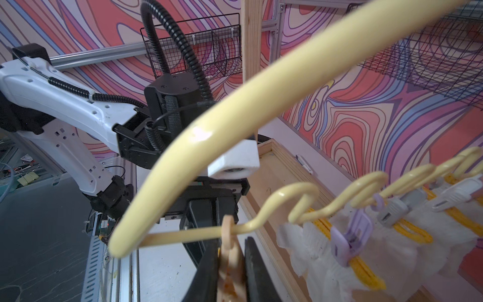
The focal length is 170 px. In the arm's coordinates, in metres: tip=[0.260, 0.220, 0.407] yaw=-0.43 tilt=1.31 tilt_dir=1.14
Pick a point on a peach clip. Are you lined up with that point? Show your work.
Peach clip: pixel (228, 235)
Spot straight below the gripper: (234, 247)
Gap right in the picture ≈ -0.002 m
Gap up in the picture ≈ -0.004 m
Picture right, in the arm's axes = (cos(yaw), sin(yaw)) = (cos(-0.43), sin(-0.43)) = (0.909, -0.417)
Picture up, in the arm's axes = (-sin(yaw), cos(yaw)) = (0.417, 0.909)
Move = gap right × picture right + gap up × picture up = -0.002 × (0.909, -0.417) + (-0.004) × (0.417, 0.909) = (-0.003, -0.003) m
New position = tip + move = (0.260, 0.220) + (-0.003, -0.003) = (0.257, 0.217) m
Length of the move = √((-0.003)² + (-0.003)²) = 0.004 m
Lined up (within 0.02 m)? 0.004 < 0.02, so yes
